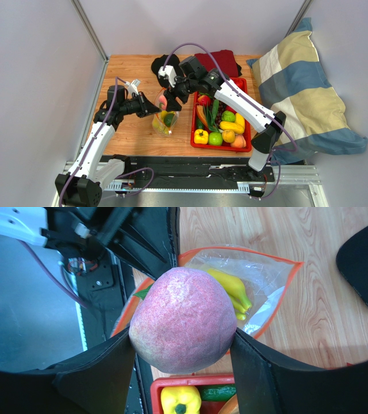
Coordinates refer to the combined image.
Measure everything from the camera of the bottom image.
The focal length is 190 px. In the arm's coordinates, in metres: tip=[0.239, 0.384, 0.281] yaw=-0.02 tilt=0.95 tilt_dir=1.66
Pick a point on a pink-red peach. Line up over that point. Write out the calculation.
Pink-red peach: at (184, 321)
Spot straight below the gripper: (180, 331)
Error right in the image ≈ 0.009 m
Error up in the image ≈ 0.007 m
Image right, in the arm's axes = (cos(yaw), sin(yaw)) = (cos(-0.02), sin(-0.02)) = (1.000, -0.020)
Image up, in the arm's axes = (-sin(yaw), cos(yaw)) = (0.020, 1.000)
Move = error right · image right + error up · image up = 0.009 · (1.000, -0.020) + 0.007 · (0.020, 1.000) = (0.009, 0.007) m
Goal = tip + move = (0.239, 0.384) + (0.009, 0.007) = (0.248, 0.391) m
Length of the move = √(0.009² + 0.007²) = 0.011 m
Lined up before moving (within 0.02 m)? 0.011 < 0.02, so yes
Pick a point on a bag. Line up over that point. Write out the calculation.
Bag: at (259, 263)
Spot straight below the gripper: (180, 331)
Error right in the image ≈ 0.122 m
Error up in the image ≈ 0.125 m
Image right, in the arm's axes = (cos(yaw), sin(yaw)) = (cos(-0.02), sin(-0.02)) = (1.000, -0.020)
Image up, in the arm's axes = (-sin(yaw), cos(yaw)) = (0.020, 1.000)
Move = error right · image right + error up · image up = 0.122 · (1.000, -0.020) + 0.125 · (0.020, 1.000) = (0.124, 0.123) m
Goal = tip + move = (0.239, 0.384) + (0.124, 0.123) = (0.363, 0.507) m
Length of the move = √(0.124² + 0.123²) = 0.175 m
Lined up before moving (within 0.02 m)? 0.175 ≥ 0.02, so no
